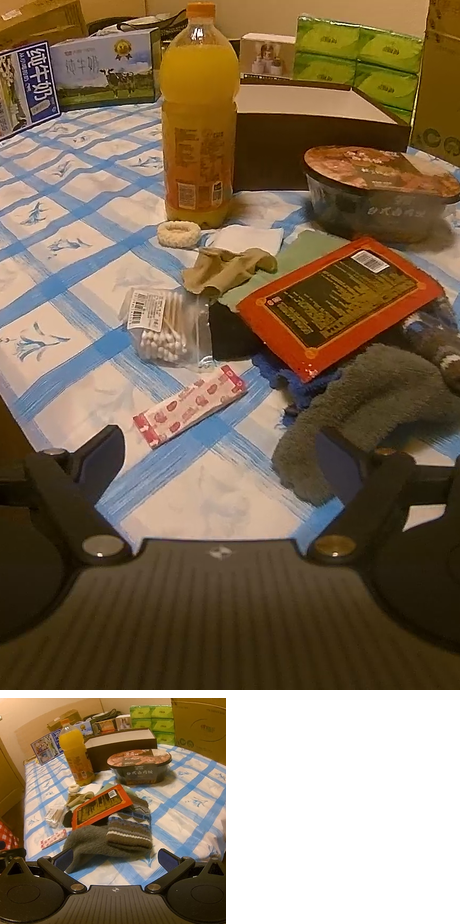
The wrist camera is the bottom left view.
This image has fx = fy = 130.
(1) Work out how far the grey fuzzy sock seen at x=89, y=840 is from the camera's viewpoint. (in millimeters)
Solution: 247 mm.
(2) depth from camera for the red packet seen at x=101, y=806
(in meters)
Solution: 0.319 m.
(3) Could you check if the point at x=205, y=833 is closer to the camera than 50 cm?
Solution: Yep.
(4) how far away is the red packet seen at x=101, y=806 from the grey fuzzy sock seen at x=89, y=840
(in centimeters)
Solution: 10.1 cm.
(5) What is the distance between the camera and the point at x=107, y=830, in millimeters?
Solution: 247 mm.
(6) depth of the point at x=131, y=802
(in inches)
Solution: 11.4 in.
